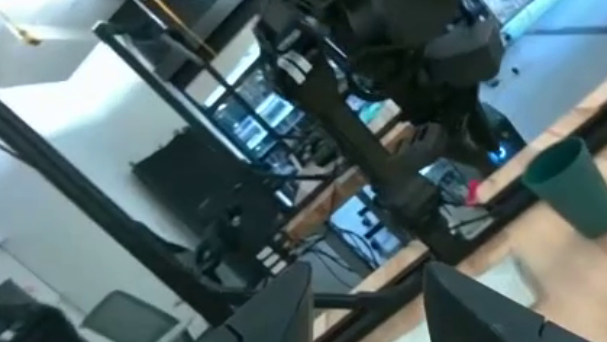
Which is more close to camera, the spot at pixel (x=16, y=7) or the spot at pixel (x=490, y=32)?
the spot at pixel (x=490, y=32)
Which is more close to camera, the spot at pixel (x=568, y=84) or the spot at pixel (x=241, y=229)?
the spot at pixel (x=241, y=229)
Which is more close to camera, the spot at pixel (x=554, y=28) or the spot at pixel (x=55, y=174)?
the spot at pixel (x=55, y=174)
From the camera's point of view, is the spot at pixel (x=23, y=187) more than 10 ft away?
yes
Distance from the spot at pixel (x=490, y=32) to the spot at pixel (x=16, y=7)? Use feet.
about 13.2 ft
How far apart, point to point, are the spot at pixel (x=554, y=28) and the spot at pixel (x=568, y=84)? Use feet.
about 4.2 ft
